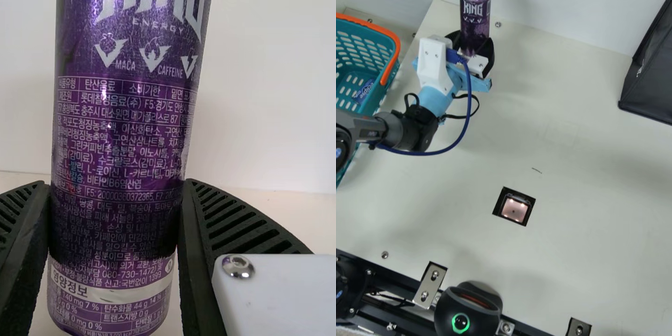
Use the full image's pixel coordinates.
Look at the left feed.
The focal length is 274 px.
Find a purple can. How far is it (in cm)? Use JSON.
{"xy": [119, 139], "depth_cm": 8.8}
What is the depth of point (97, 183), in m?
0.091
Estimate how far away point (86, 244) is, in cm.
9.6
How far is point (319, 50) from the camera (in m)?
0.201
